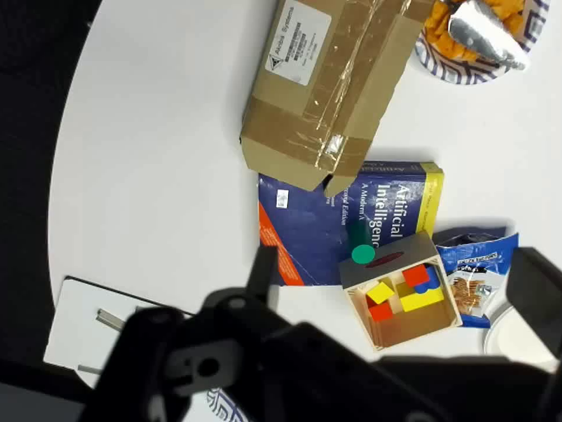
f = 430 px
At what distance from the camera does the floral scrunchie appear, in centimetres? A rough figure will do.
I'd need a view that shows the floral scrunchie, and this one doesn't.
